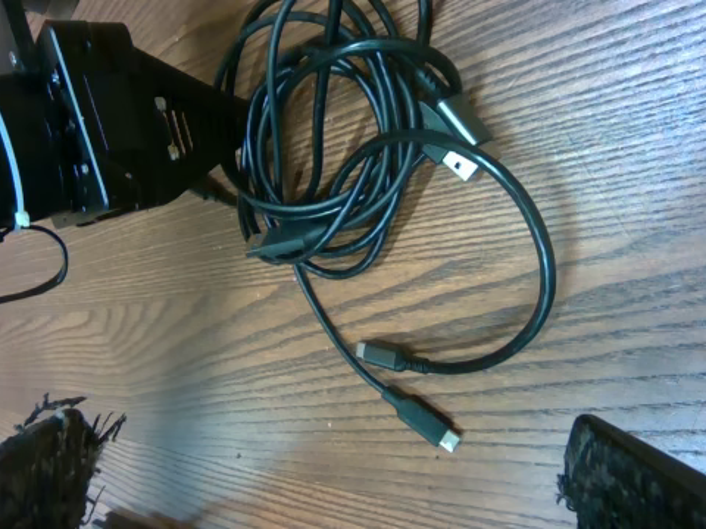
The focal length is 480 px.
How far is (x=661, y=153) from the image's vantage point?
155 mm

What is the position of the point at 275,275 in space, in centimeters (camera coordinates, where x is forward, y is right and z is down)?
(27.0, -4.4, 0.6)

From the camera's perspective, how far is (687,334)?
15.9cm

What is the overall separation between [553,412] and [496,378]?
0.025 m

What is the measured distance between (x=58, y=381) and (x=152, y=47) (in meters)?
0.382

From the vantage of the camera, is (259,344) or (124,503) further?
(124,503)

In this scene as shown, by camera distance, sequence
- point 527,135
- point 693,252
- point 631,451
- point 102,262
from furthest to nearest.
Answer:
point 102,262, point 527,135, point 693,252, point 631,451

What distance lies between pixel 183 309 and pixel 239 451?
0.345 feet

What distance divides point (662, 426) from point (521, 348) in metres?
0.052

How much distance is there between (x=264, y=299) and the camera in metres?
0.279

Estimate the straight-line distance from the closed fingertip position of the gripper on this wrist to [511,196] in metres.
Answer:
0.113

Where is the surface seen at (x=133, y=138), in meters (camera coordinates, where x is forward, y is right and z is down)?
(0.180, -0.085, -0.048)

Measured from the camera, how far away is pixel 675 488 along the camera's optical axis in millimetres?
68

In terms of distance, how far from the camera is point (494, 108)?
183 mm

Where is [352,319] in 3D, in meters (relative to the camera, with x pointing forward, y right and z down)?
(0.243, -0.001, 0.028)

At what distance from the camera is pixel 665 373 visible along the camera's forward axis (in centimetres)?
16.5

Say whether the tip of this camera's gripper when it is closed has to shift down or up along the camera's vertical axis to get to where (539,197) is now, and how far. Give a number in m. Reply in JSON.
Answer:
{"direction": "up", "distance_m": 0.059}

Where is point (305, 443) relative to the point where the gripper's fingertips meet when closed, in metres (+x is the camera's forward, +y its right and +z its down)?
(0.185, -0.025, 0.070)

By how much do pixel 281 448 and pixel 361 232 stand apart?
153 millimetres

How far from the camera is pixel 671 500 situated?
0.228 feet

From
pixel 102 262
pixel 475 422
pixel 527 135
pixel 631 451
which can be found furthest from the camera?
pixel 102 262

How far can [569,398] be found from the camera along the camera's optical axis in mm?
185

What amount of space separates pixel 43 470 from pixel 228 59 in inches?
8.89

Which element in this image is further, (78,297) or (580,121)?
(78,297)

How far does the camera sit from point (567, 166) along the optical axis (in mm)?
172

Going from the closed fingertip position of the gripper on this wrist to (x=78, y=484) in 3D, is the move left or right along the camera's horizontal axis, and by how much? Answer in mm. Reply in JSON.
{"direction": "left", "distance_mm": 48}
